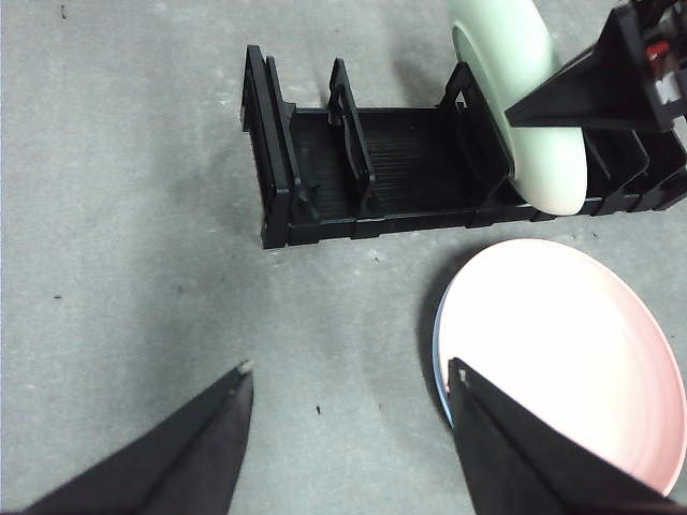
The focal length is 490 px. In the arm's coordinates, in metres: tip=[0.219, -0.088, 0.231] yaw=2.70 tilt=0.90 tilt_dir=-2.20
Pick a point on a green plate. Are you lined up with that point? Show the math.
Green plate: pixel (509, 58)
Spot straight below the gripper: (273, 472)
Offset right in the picture ≈ 0.101 m
Offset up in the picture ≈ 0.201 m
Picture right, in the arm's axes = (cos(yaw), sin(yaw)) = (cos(2.70), sin(2.70)) = (-0.904, 0.427)
Picture up, in the arm's axes = (-sin(yaw), cos(yaw)) = (-0.427, -0.904)
Move = offset right · picture right + offset up · picture up = 0.101 · (-0.904, 0.427) + 0.201 · (-0.427, -0.904) = (-0.177, -0.139) m
Target = tip + move = (0.219, -0.088) + (-0.177, -0.139) = (0.042, -0.227) m
Distance to move = √((-0.177)² + (-0.139)²) = 0.225 m
Lined up (within 0.02 m)? 0.225 ≥ 0.02, so no
